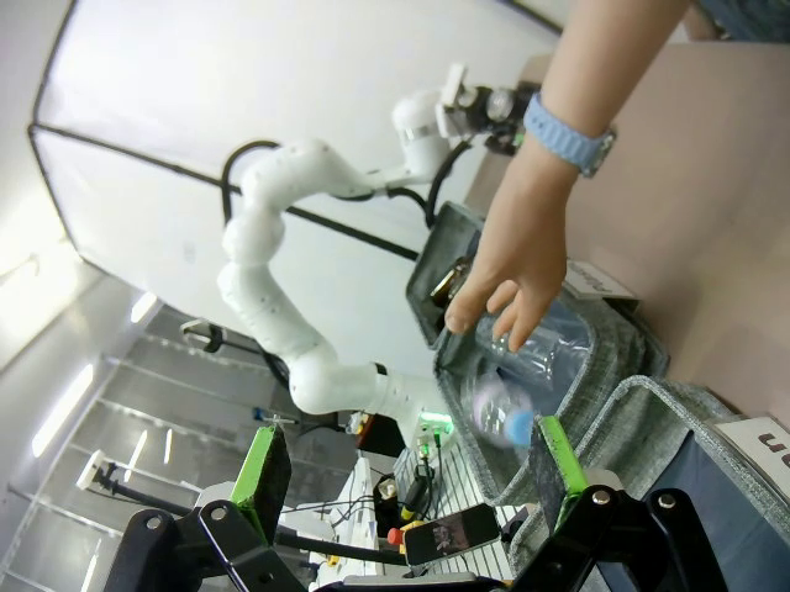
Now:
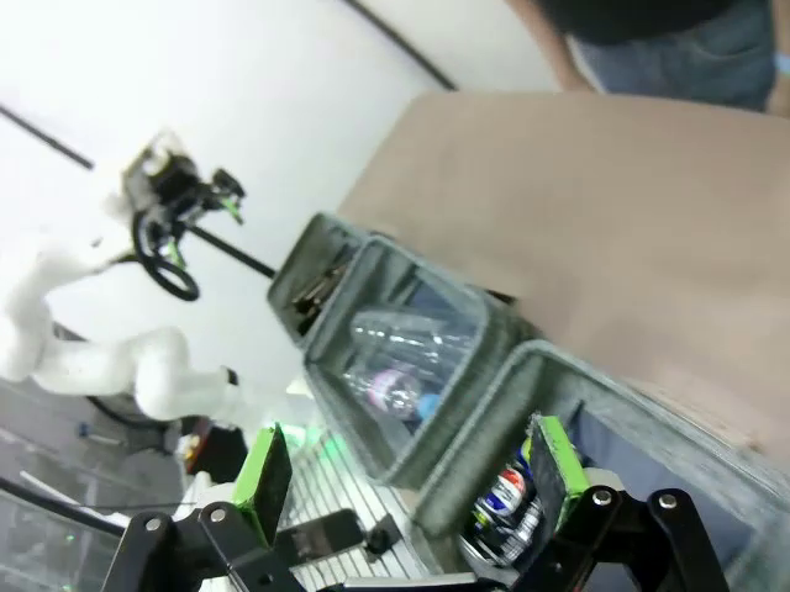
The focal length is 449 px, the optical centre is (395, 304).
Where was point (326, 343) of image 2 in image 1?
[455, 348]
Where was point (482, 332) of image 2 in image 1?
[588, 359]
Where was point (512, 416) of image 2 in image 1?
[619, 448]
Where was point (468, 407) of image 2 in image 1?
[579, 432]
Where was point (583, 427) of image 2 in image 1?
[689, 457]
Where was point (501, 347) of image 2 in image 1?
[613, 371]
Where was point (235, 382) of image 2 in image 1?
[385, 374]
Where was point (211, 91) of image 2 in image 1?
[322, 90]
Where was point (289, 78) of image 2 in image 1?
[397, 61]
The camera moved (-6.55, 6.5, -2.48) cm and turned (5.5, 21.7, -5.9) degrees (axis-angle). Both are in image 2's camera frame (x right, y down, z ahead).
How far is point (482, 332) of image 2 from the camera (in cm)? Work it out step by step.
Same point in image 1: (588, 359)
Lens distortion: too large to triangulate
Estimated depth ≈ 40.4 cm
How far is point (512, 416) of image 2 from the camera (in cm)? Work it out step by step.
Same point in image 1: (619, 448)
Lens distortion: too large to triangulate
Estimated depth ≈ 38.5 cm
